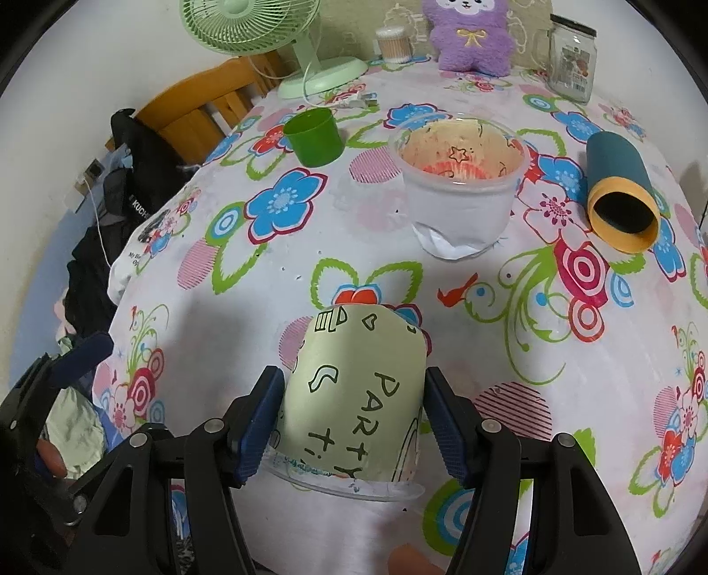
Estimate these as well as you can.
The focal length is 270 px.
### How far from the camera would you say the flowered tablecloth @ 509,331 is? Use cm. A rough figure will do.
Close to 14 centimetres.

### how much further is the point at 375,268 than the point at 406,180 from the cam
Use cm. A rough figure will do.
Estimated 5 centimetres.

### how much behind the point at 219,424 is the point at 433,312
Use cm. A rough figure will do.
Approximately 8 centimetres.

### Less than 30 centimetres from the camera: is that where the point at 462,301 is? Reply YES or NO.
YES

